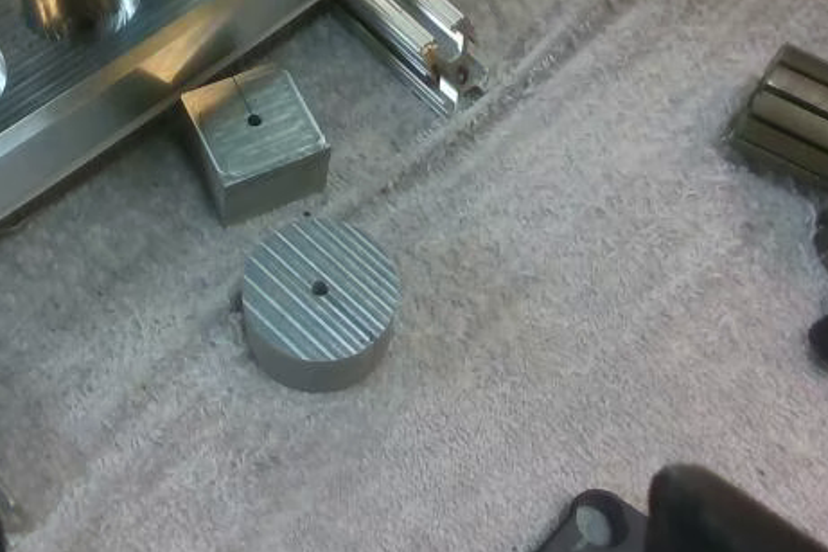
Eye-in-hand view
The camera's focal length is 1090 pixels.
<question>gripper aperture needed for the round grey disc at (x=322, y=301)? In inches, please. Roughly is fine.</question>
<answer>2 inches or so.</answer>
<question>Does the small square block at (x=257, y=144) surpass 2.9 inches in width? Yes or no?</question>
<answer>No</answer>
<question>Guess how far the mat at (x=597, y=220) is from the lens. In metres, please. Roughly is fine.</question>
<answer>Maybe 0.39 metres.</answer>
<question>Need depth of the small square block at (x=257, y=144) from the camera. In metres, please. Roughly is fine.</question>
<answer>About 0.36 metres from the camera.</answer>
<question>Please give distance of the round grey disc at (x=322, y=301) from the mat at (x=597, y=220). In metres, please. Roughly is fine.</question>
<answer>It's about 0.11 metres.</answer>
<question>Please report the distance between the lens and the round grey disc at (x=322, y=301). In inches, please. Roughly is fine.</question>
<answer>Roughly 13 inches from the viewpoint.</answer>
